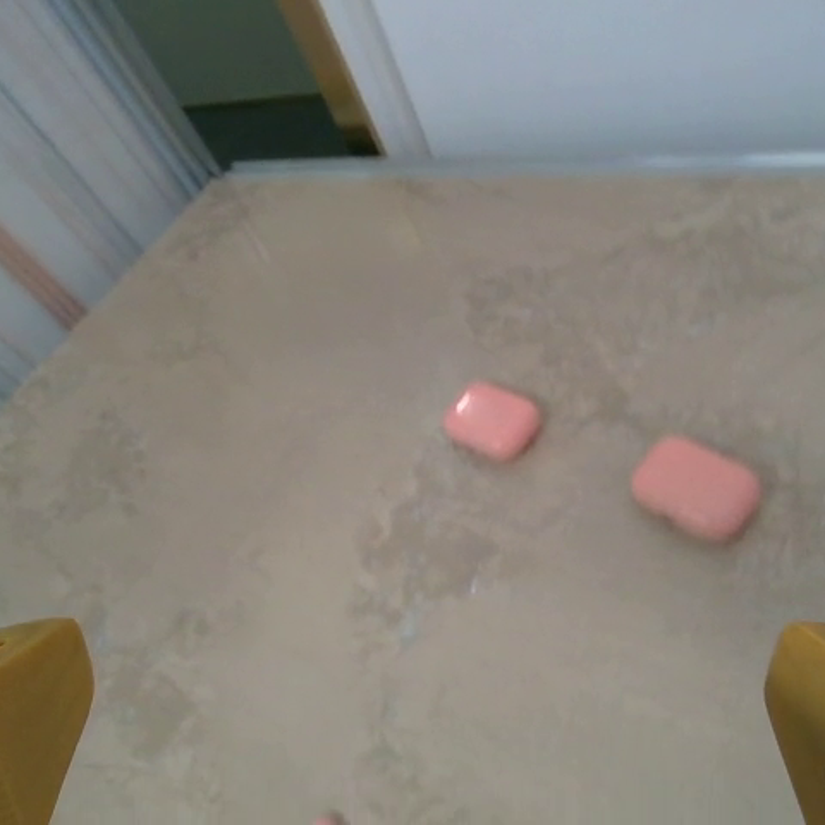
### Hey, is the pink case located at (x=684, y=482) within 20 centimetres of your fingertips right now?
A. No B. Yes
A.

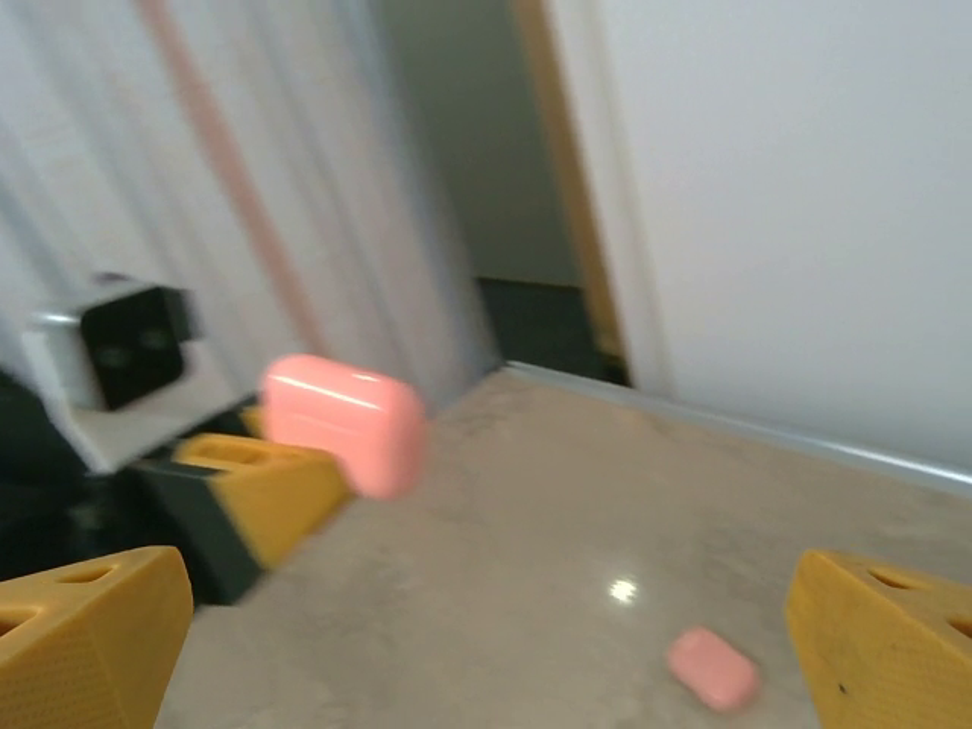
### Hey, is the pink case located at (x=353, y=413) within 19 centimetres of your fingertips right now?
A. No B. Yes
B.

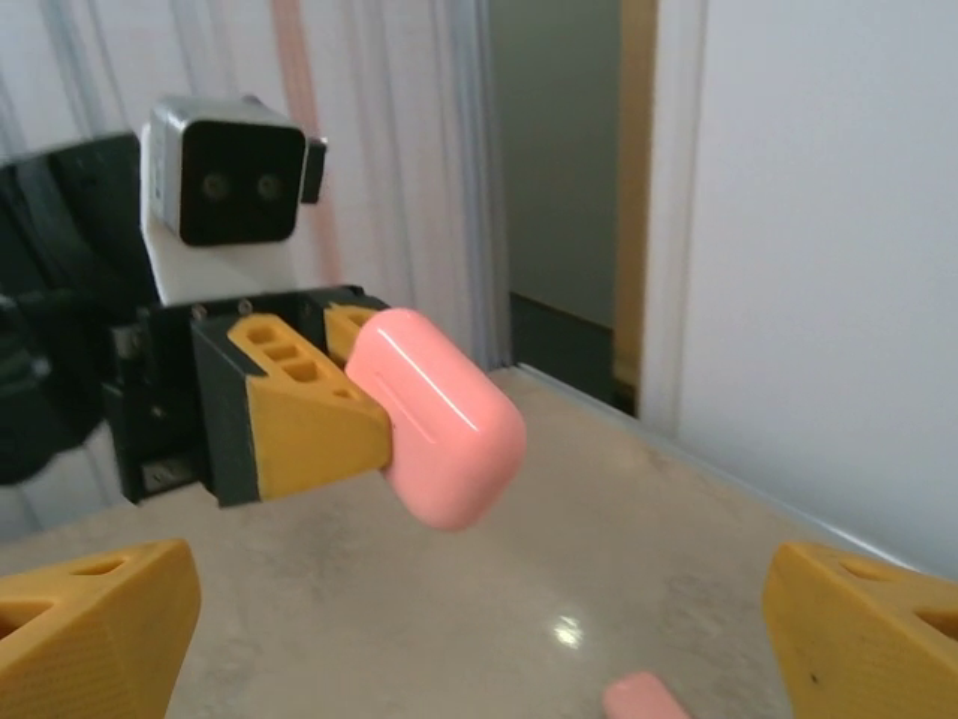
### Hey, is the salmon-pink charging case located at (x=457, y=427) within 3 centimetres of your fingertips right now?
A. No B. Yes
A.

